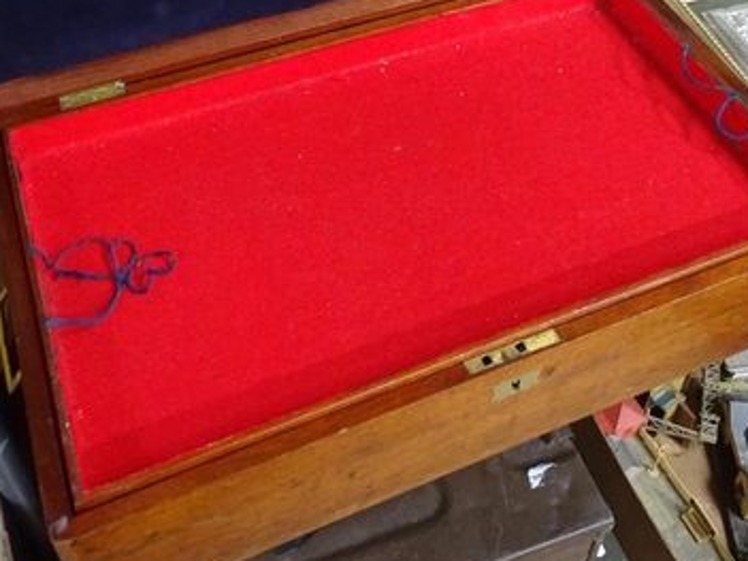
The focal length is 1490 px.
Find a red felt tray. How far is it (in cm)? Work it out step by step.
Position in the image: (376, 212)
Opposite edges: (50, 308), (746, 116)
Size in pixels = sqrt((746 - 50)^2 + (308 - 116)^2) = 722 px
True size: about 42.7 cm
Distance = focal length * true size / size in pixels = 1490 * 42.7 / 722 = 88.1 cm
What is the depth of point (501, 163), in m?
0.912
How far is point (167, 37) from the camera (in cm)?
88.7
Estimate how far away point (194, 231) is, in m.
0.863
